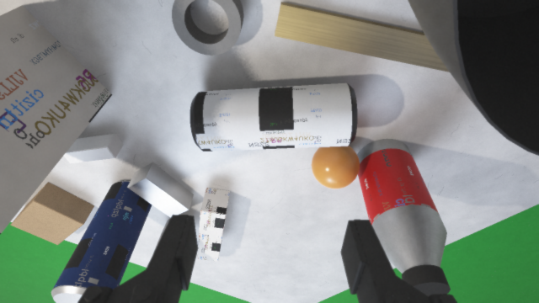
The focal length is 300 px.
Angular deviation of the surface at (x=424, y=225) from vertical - 29°
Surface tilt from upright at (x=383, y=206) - 0°
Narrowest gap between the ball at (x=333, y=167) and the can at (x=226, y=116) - 13 millimeters
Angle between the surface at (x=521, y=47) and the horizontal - 80°
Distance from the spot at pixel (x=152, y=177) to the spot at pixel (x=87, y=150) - 69 millimeters
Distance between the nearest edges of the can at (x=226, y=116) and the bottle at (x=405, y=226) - 42 millimeters
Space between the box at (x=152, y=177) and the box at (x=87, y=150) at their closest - 35 millimeters
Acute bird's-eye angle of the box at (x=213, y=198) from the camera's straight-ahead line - 8°
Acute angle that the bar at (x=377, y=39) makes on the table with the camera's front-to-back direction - 82°
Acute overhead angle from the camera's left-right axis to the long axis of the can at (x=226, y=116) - 5°
